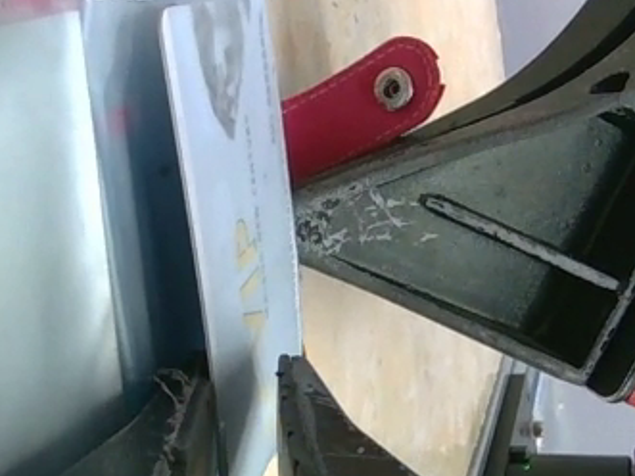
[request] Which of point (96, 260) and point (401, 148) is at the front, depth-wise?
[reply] point (96, 260)
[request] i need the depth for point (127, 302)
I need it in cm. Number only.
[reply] 11.6
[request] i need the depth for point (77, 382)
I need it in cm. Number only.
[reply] 10.4
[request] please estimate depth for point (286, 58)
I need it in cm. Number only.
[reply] 22.0
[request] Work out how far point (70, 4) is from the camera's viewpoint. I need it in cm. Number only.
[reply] 10.2
